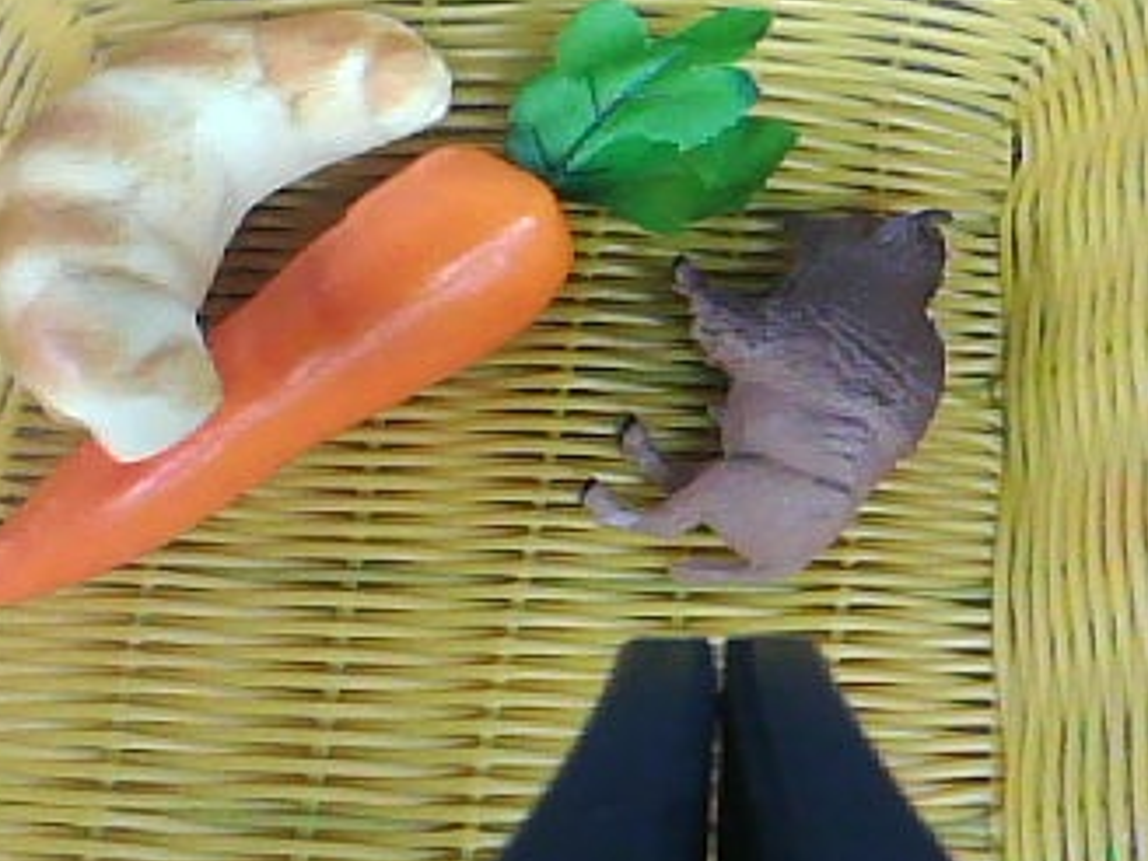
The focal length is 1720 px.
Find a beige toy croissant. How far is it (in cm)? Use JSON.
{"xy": [134, 176], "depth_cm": 34.0}
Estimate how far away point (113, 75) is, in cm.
35.6
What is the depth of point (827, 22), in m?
0.397
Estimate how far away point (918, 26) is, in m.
0.398
